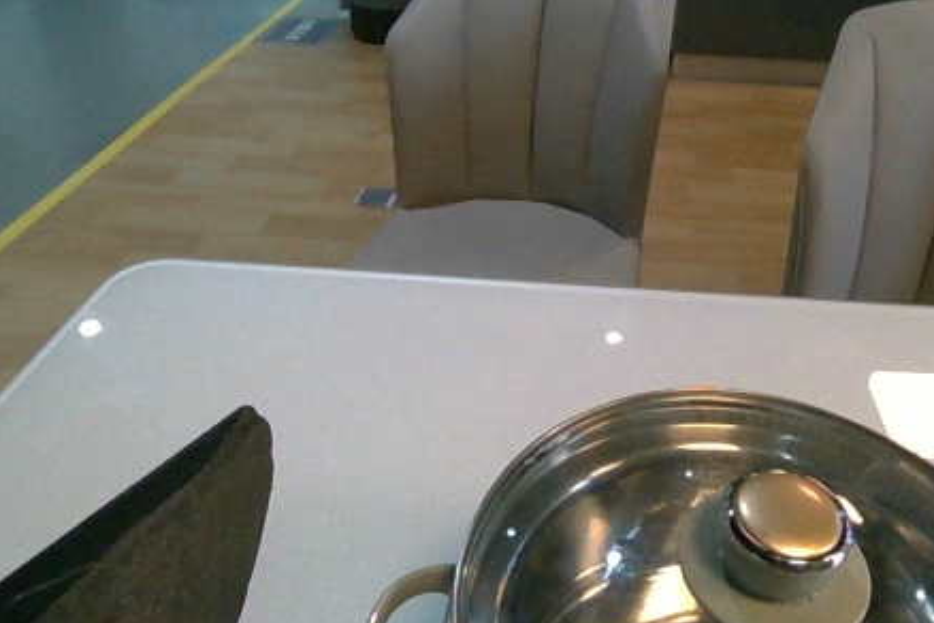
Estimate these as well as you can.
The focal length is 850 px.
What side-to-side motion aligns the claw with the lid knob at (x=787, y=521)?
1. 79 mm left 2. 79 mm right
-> 2. 79 mm right
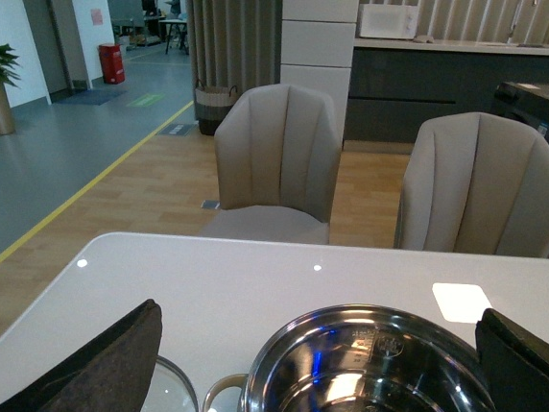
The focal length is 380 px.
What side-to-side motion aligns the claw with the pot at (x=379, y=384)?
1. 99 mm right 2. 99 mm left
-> 1. 99 mm right
